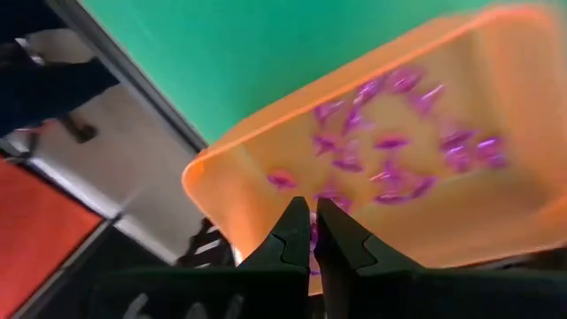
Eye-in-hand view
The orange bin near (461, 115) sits 18.8 centimeters from the camera.
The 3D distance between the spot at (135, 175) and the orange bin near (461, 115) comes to 147.5 centimeters.
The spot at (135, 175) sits 139.5 centimeters from the camera.
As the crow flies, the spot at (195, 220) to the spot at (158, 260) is 49.7 centimeters.
